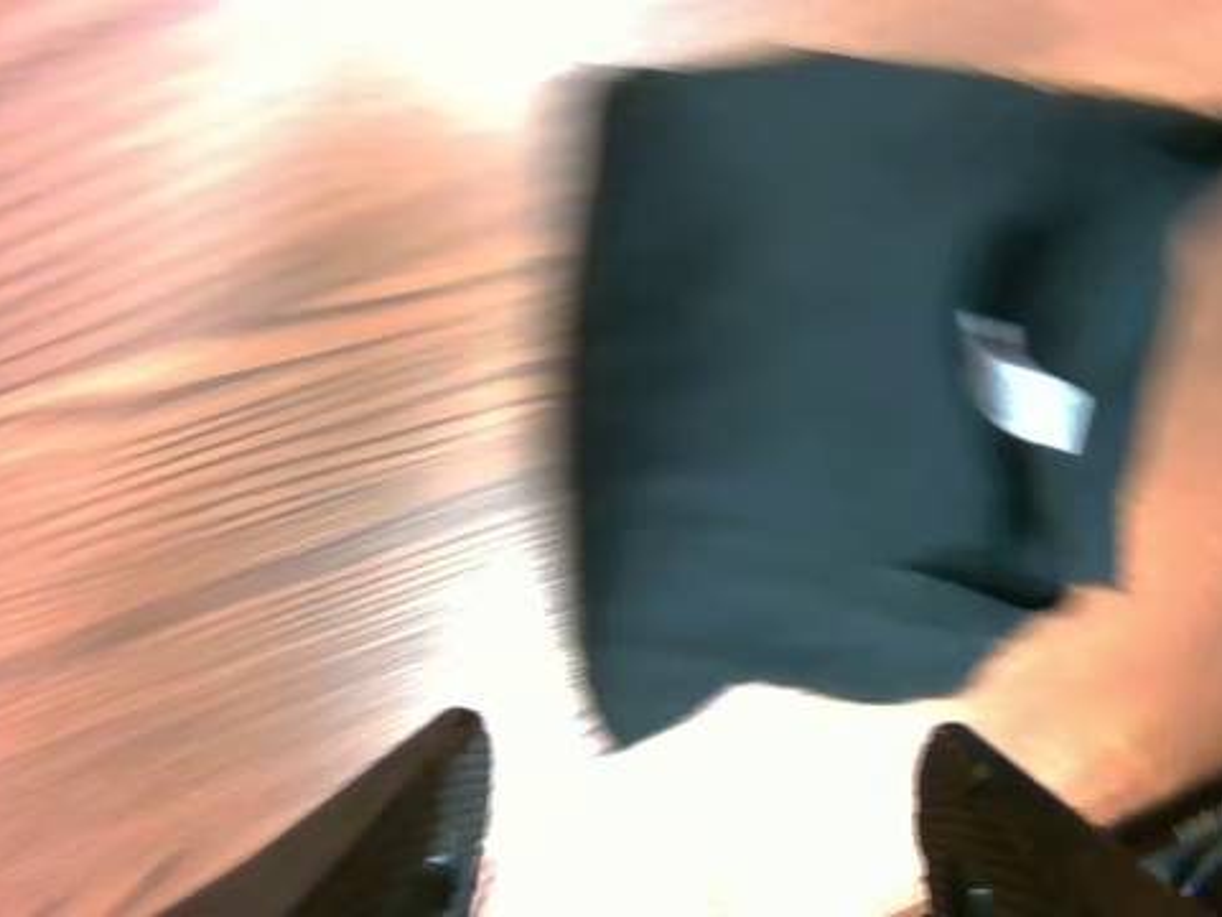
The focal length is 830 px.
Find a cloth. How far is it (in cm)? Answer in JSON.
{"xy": [828, 531], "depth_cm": 26.6}
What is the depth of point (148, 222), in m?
0.222
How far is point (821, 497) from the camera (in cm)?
26.3
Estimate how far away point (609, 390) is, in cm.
25.3
